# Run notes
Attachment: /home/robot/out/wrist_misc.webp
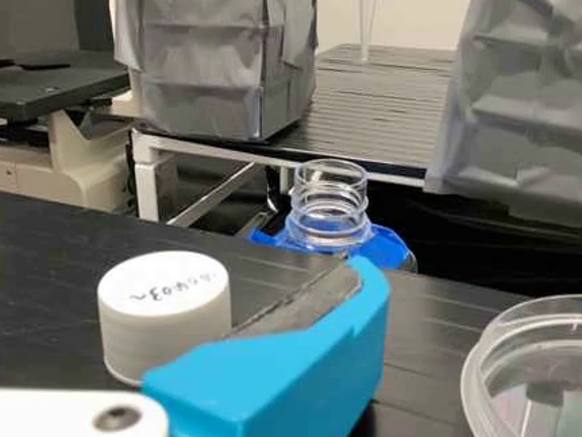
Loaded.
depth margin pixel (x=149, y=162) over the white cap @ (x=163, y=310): 254 mm
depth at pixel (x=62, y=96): 405 mm
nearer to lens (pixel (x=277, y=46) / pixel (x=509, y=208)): Pixel (x=509, y=208)
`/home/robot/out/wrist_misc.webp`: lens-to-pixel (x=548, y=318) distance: 188 mm
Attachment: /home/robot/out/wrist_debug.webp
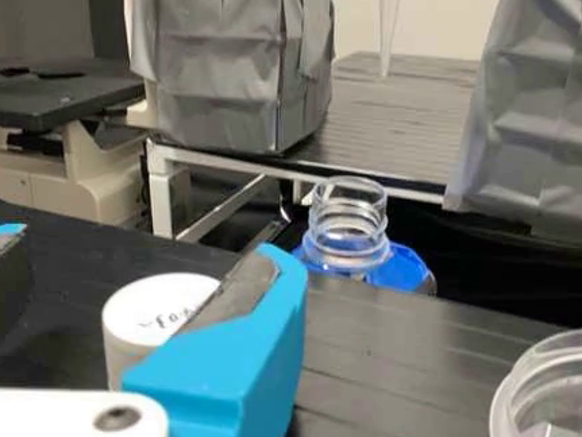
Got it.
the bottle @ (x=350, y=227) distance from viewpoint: 259 mm
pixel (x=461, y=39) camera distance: 806 mm
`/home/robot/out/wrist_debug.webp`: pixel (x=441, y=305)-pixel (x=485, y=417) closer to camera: Pixel (x=485, y=417)
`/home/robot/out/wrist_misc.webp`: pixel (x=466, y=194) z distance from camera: 320 mm
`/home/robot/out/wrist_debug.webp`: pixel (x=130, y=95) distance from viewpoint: 440 mm
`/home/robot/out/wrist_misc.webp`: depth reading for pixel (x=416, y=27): 829 mm
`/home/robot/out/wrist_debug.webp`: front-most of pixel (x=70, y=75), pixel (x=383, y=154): Pixel (x=383, y=154)
